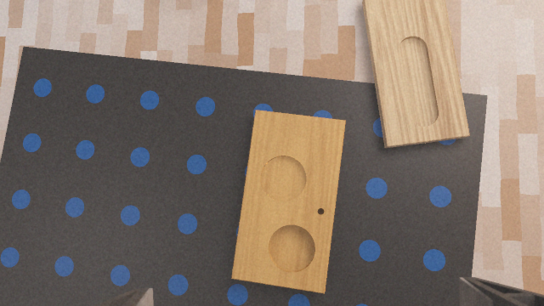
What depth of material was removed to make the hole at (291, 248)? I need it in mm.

9 millimetres

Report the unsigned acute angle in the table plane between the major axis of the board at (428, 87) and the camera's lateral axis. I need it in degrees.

83°

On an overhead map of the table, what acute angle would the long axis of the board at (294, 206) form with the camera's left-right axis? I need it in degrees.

82°

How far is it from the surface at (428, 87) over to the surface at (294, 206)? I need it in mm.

139 millimetres

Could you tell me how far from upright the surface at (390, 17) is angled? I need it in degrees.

90°

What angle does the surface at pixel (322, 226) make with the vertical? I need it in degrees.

90°

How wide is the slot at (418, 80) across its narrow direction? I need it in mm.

22 millimetres

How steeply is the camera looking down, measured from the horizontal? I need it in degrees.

82°

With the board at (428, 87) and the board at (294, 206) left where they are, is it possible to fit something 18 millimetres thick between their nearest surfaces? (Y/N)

Y

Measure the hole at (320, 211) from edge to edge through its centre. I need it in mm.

5 millimetres

